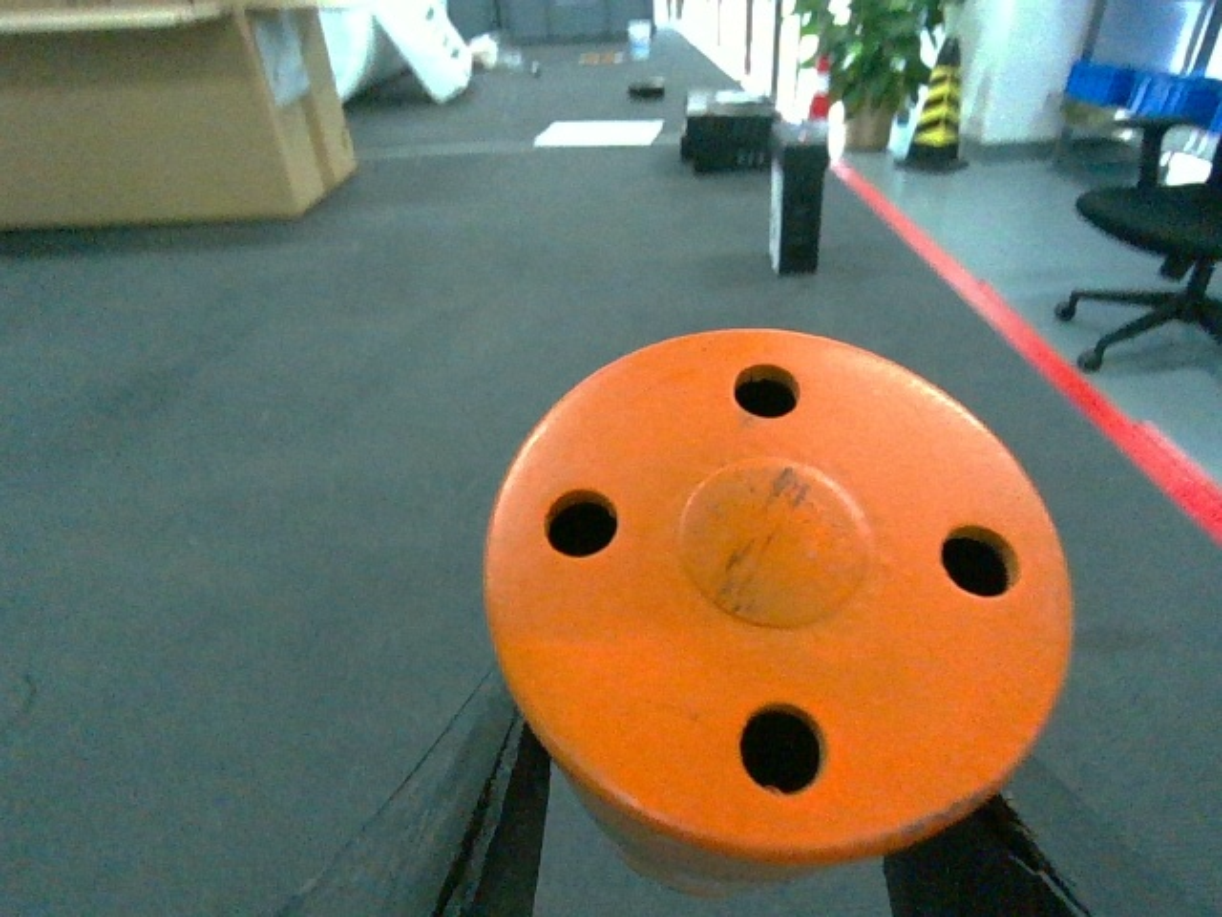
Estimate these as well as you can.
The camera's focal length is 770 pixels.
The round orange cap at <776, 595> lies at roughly 6.4 centimetres from the camera.
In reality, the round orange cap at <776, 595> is 4.9 centimetres wide.
